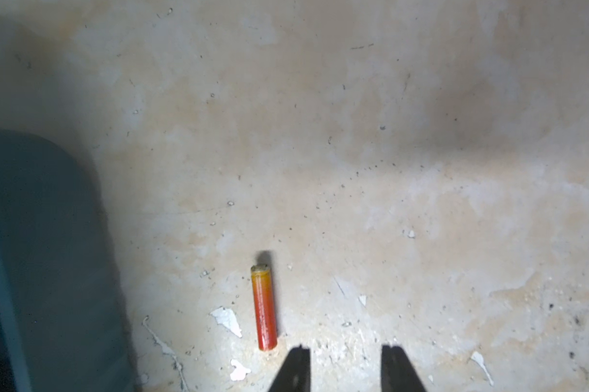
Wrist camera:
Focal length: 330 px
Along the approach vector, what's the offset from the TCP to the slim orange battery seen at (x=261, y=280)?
7.0cm
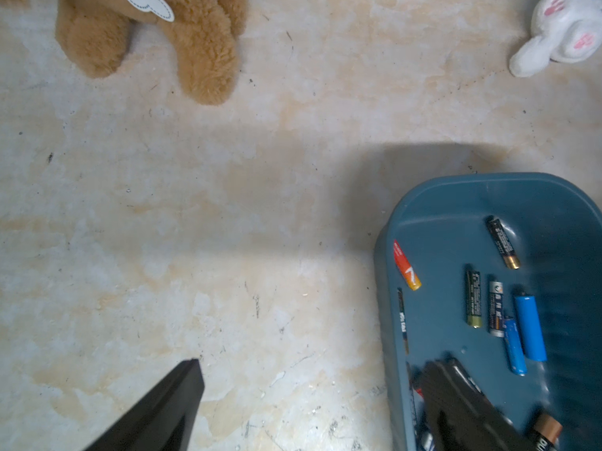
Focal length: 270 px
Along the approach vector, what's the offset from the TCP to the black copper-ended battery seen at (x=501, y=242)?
14.1cm
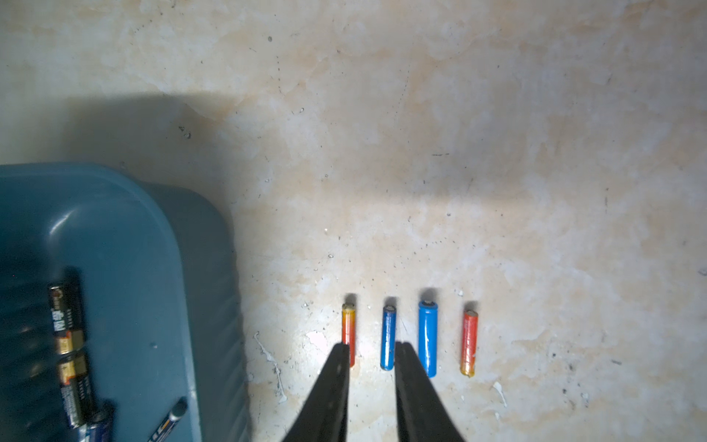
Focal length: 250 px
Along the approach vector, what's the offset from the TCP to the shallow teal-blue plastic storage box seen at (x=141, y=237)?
9.6cm
